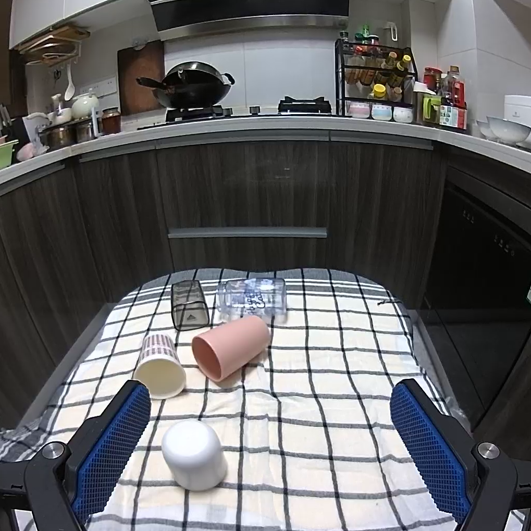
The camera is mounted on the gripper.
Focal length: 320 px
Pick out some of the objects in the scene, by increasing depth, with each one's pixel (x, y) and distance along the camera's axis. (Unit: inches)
white cup: [192, 450]; 11.5 in
white cup: [159, 368]; 16.3 in
pink cup: [219, 352]; 16.9 in
clear plastic bottle: [266, 298]; 22.0 in
clear plastic bottle: [447, 91]; 33.8 in
black wok: [189, 85]; 39.6 in
black spice rack: [344, 49]; 41.5 in
white bowl: [400, 114]; 42.8 in
white bowl: [380, 112]; 43.4 in
white bowl: [358, 110]; 43.8 in
wooden cutting board: [148, 61]; 48.9 in

